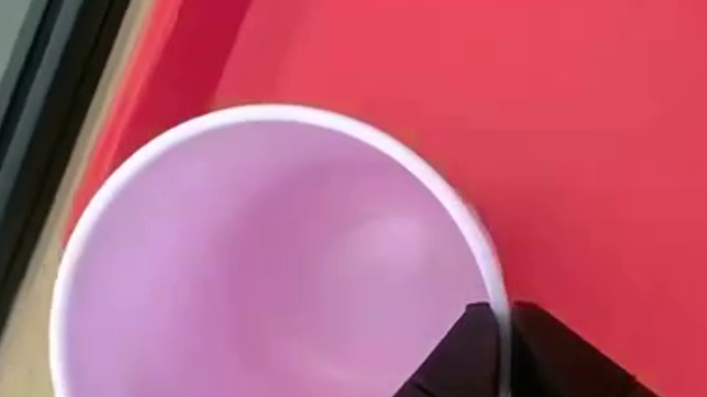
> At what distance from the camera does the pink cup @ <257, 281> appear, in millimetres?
147 millimetres.
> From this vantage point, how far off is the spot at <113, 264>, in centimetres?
12.4 centimetres.
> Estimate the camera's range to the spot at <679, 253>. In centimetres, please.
17.6 centimetres.
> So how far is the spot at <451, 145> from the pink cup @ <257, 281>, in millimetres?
84 millimetres.
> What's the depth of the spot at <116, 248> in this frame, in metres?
0.123 metres.
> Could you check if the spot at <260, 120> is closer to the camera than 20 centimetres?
Yes.
